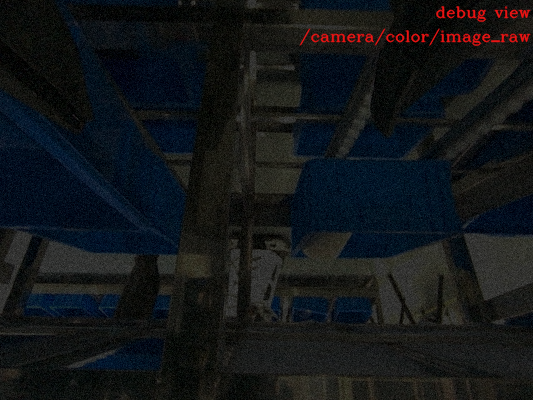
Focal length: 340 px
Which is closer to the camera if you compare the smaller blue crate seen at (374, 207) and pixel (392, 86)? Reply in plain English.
Pixel (392, 86), it seems.
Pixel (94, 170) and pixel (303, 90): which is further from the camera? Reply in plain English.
The more distant is pixel (303, 90).
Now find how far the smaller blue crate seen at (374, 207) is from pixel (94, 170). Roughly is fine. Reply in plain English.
~50 cm
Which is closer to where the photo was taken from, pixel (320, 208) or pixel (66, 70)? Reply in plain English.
Pixel (66, 70), it seems.
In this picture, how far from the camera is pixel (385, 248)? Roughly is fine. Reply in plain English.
The depth is 101 cm.
